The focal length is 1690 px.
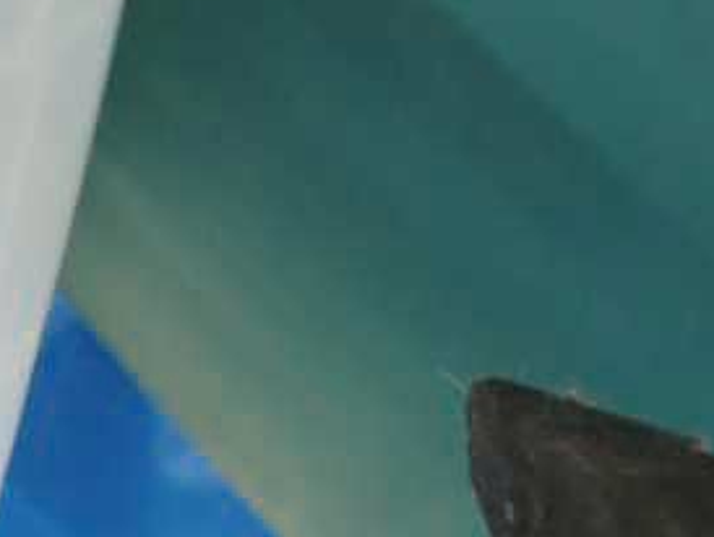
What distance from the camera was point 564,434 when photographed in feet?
0.438

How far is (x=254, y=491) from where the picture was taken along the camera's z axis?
0.385 metres

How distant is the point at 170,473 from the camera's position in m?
0.385

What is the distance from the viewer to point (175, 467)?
385 millimetres

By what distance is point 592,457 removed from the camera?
12.6 cm
